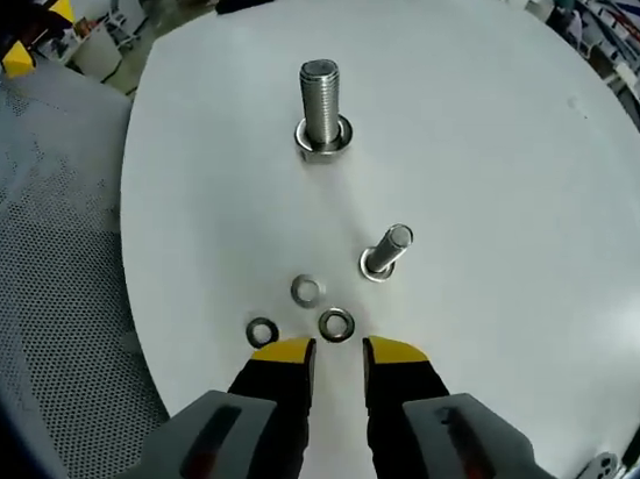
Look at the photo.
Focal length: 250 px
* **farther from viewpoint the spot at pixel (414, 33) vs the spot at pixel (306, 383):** spot at pixel (414, 33)
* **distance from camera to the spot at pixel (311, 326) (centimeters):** 13
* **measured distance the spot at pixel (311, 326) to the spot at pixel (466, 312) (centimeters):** 9
